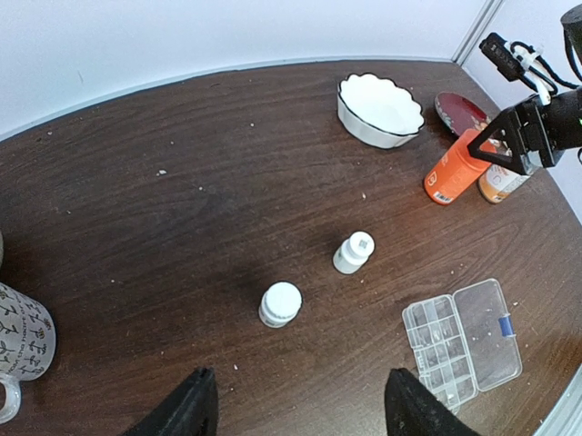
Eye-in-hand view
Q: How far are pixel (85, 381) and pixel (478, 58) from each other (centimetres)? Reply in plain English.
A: The actual distance between pixel (85, 381) and pixel (478, 58) is close to 101.3 cm.
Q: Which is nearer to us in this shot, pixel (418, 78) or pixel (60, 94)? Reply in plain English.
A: Between pixel (418, 78) and pixel (60, 94), the one closer to the camera is pixel (60, 94).
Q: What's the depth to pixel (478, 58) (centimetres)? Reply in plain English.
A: The camera is separated from pixel (478, 58) by 64.4 cm.
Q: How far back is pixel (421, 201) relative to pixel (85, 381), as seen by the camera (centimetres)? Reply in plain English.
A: Depth-wise, pixel (421, 201) exceeds pixel (85, 381) by 17.8 cm.
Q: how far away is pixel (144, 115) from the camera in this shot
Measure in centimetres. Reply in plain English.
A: The distance between the lens and pixel (144, 115) is 37.5 cm.
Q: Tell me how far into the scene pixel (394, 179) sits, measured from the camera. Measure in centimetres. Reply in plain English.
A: From the lens, pixel (394, 179) is about 40.5 cm away.
